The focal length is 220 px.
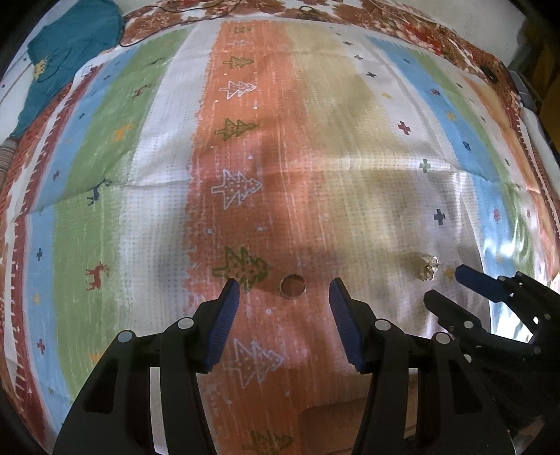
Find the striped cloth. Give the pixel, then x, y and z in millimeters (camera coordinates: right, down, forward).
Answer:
(158, 175), at (-112, -49, 164)

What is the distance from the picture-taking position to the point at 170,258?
0.480ft

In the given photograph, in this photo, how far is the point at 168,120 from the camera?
0.603 ft

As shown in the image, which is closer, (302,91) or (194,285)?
(194,285)

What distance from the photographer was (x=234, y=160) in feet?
0.577

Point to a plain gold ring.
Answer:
(293, 286)

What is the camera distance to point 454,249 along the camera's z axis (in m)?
0.167

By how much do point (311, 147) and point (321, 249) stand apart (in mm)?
92

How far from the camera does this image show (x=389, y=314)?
0.493 ft

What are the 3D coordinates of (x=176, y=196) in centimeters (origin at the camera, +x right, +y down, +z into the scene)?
(-8.9, -2.9, 16.1)

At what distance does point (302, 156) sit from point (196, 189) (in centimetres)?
9.5

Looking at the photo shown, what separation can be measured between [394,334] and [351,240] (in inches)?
4.10

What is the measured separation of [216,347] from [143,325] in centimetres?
9.8

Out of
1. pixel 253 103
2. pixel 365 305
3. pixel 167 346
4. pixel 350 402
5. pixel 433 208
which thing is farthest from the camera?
pixel 253 103

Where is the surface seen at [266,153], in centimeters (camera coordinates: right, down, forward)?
(-1.5, -6.8, 18.1)

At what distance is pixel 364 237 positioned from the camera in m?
0.166

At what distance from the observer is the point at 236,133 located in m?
0.184

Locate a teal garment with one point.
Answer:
(70, 53)

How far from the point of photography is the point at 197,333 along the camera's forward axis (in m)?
0.073

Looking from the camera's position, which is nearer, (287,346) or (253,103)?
(287,346)
